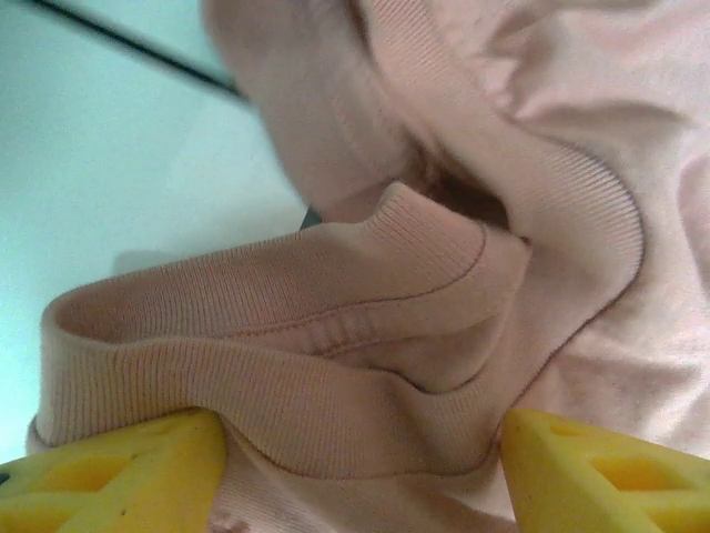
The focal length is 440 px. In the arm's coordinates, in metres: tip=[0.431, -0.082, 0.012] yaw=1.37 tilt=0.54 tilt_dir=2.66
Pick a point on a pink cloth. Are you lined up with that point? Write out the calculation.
Pink cloth: pixel (361, 349)
Where the gripper would land: (359, 429)
Offset right in the picture ~ -0.001 m
Offset up in the picture ~ 0.018 m
Picture right, in the arm's axes = (cos(yaw), sin(yaw)) = (cos(1.37), sin(1.37)) = (0.199, 0.980)
Picture up, in the arm's axes = (-sin(yaw), cos(yaw)) = (-0.980, 0.199)
Move = offset right * picture right + offset up * picture up = -0.001 * (0.199, 0.980) + 0.018 * (-0.980, 0.199) = (-0.018, 0.003) m
Goal = tip + move = (0.431, -0.082) + (-0.018, 0.003) = (0.413, -0.079) m
Length of the move = sqrt((-0.018)**2 + 0.003**2) = 0.018 m
Lined up (within 0.02 m)? 0.018 < 0.02, so yes
